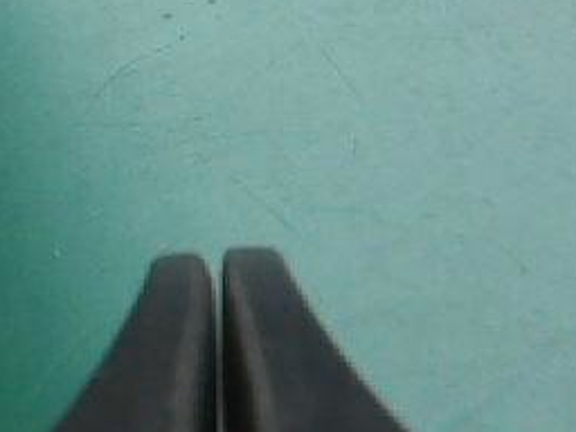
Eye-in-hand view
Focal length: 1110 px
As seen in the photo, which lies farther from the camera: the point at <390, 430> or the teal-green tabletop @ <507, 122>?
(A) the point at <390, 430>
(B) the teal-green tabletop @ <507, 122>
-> (B)
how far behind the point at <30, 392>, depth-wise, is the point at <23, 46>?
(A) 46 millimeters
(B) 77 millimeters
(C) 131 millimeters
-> (B)
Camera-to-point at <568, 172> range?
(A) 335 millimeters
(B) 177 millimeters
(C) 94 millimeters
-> (A)
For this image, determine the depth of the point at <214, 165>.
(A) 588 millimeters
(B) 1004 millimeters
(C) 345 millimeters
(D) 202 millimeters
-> (C)
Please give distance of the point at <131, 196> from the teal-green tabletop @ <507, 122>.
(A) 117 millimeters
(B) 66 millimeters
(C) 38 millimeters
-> (A)
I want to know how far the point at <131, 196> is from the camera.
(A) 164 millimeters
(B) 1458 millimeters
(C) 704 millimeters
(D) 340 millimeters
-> (D)
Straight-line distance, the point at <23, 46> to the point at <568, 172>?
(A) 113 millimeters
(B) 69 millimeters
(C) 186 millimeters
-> (C)
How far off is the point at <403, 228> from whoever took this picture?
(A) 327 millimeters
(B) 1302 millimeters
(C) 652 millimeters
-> (A)
